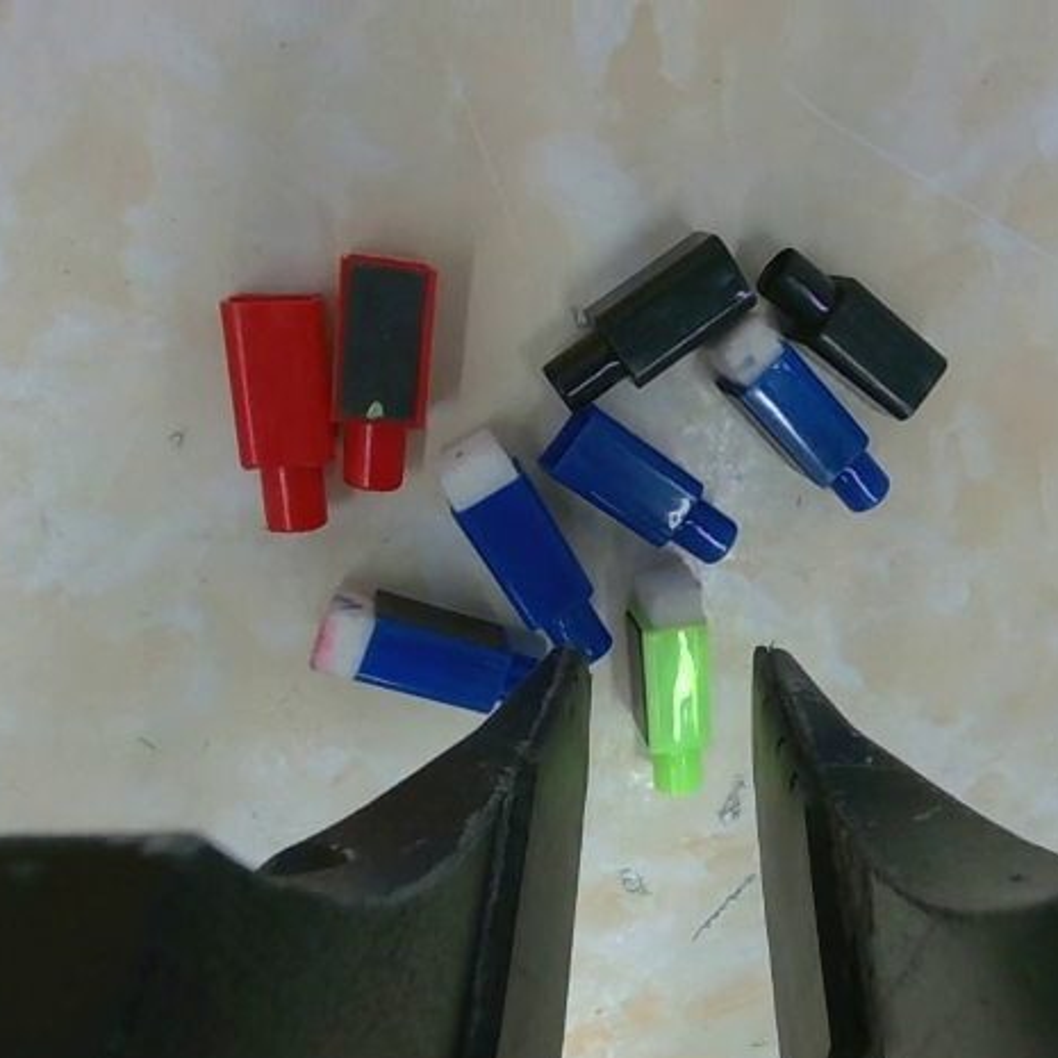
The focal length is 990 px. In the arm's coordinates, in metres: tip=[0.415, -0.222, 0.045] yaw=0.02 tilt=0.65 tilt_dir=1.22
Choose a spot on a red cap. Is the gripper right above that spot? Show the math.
Red cap: pixel (274, 324)
Where the gripper would land: (643, 637)
Gap right in the image ≈ -0.053 m
Gap up in the image ≈ 0.052 m
Image right, in the arm's axes = (cos(yaw), sin(yaw)) = (cos(0.02), sin(0.02)) = (1.000, 0.020)
Image up, in the arm's axes = (-sin(yaw), cos(yaw)) = (-0.020, 1.000)
Move = gap right × image right + gap up × image up = -0.053 × (1.000, 0.020) + 0.052 × (-0.020, 1.000) = (-0.054, 0.051) m
Goal = tip + move = (0.415, -0.222) + (-0.054, 0.051) = (0.361, -0.171) m
Distance to move = √((-0.054)² + 0.051²) = 0.074 m
Lined up (within 0.02 m)? 0.074 ≥ 0.02, so no
